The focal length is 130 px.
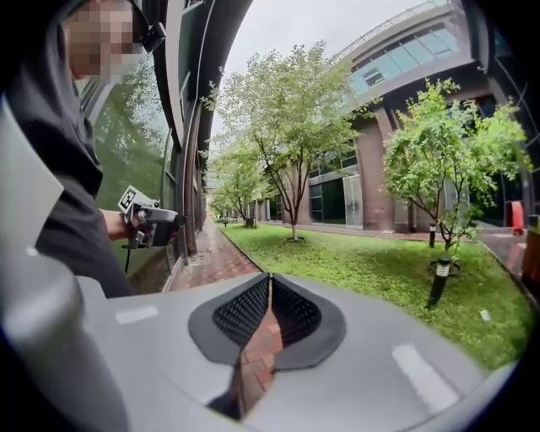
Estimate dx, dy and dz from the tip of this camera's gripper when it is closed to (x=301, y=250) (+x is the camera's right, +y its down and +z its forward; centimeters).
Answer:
(81.3, 96.0, 315.5)

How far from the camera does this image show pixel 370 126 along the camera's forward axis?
4.195 metres

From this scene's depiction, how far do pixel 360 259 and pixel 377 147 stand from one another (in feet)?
16.556

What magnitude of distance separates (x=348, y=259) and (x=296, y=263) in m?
1.069

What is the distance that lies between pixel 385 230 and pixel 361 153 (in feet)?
11.755

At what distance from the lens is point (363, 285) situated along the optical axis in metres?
1.354

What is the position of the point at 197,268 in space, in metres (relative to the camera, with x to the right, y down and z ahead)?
(-1.563, 1.193, 2.332)

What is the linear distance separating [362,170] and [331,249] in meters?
4.372

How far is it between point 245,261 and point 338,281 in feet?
6.512

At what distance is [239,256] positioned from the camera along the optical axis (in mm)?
3155

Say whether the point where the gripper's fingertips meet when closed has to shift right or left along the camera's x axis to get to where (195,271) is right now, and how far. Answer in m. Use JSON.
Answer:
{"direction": "left", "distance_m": 1.529}

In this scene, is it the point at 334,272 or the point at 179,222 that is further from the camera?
the point at 334,272

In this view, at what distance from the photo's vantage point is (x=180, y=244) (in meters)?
2.342

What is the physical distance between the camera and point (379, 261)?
6.260 ft

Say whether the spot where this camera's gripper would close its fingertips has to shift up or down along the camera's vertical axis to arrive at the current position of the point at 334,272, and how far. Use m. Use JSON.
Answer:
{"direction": "down", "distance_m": 0.953}

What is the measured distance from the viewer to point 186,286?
64.97 inches

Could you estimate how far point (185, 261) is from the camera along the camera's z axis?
7.851 ft

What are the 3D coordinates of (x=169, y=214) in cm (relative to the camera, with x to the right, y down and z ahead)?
(-24.6, 0.6, 25.9)

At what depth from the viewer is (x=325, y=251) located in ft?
9.598

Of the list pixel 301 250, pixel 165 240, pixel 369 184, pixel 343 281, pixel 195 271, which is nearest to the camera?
pixel 165 240

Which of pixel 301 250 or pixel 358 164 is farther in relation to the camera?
pixel 358 164

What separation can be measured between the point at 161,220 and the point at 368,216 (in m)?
6.583

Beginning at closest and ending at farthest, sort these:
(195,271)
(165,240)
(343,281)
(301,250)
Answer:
(165,240) < (343,281) < (195,271) < (301,250)

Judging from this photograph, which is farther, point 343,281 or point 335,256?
point 335,256

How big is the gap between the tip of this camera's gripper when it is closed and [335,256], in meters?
2.980

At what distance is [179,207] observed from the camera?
7.675 ft

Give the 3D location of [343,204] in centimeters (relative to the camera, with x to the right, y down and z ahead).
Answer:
(378.0, -39.3, 611.8)
